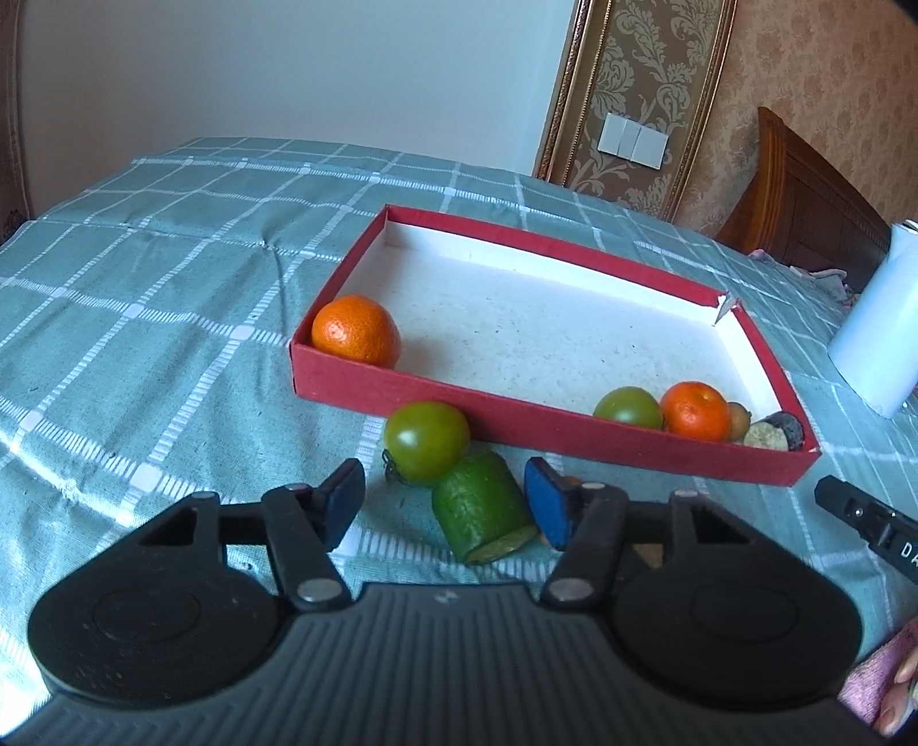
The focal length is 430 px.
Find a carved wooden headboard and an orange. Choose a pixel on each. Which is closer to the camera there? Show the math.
Carved wooden headboard: pixel (798, 210), depth ≈ 87.7 cm
Orange: pixel (351, 327), depth ≈ 18.2 cm
Compare the depths: 18.2 < 87.7
Closer: orange
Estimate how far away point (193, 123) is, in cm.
66.3
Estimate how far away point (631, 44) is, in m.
0.625
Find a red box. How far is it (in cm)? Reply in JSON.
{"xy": [454, 280], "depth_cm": 30.5}
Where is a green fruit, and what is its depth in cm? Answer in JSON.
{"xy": [629, 405], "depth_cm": 19.3}
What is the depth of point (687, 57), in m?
0.644
